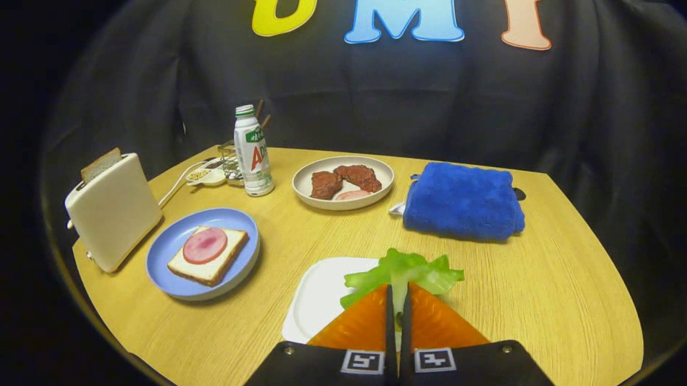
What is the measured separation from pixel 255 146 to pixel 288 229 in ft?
0.665

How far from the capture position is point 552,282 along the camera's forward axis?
19.3 cm

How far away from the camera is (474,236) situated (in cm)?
30.2

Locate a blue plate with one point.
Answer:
(171, 251)

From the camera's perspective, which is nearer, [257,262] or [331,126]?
[257,262]

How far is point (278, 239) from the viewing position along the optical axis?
35.6cm

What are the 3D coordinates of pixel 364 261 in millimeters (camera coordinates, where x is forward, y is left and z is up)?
(291, -24, -99)

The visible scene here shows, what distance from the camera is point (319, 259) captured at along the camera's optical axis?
31.0 centimetres

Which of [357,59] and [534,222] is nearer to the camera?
[534,222]

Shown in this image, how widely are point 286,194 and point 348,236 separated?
8.12 inches

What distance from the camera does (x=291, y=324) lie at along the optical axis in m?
0.203

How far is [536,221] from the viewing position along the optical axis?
31.2 cm

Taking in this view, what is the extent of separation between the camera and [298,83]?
2.306 ft

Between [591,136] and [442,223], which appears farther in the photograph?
[591,136]

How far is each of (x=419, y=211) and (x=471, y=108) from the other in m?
0.451

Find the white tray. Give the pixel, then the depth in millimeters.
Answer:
(319, 296), 242 millimeters

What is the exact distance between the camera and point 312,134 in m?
0.779

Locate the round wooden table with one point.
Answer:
[552,285]

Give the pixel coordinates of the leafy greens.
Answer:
(406,271)

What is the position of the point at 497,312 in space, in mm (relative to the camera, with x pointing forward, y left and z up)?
(183, -154, -152)

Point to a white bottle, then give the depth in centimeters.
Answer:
(253, 151), 44.9 centimeters

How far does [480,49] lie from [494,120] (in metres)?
0.248

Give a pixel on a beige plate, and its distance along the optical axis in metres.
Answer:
(343, 183), 0.499 metres
